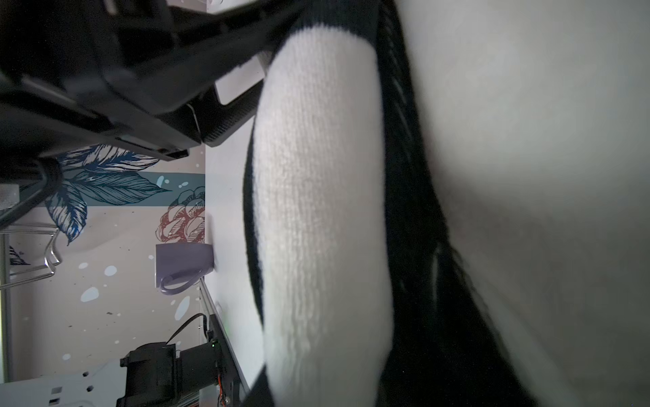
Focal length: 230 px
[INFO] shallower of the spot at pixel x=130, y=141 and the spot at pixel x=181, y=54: the spot at pixel x=181, y=54
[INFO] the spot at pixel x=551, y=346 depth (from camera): 6.3cm
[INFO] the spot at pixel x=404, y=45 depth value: 8.4cm
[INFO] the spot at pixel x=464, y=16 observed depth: 7.1cm
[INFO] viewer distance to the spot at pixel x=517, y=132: 6.2cm
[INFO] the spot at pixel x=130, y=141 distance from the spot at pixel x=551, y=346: 15.8cm
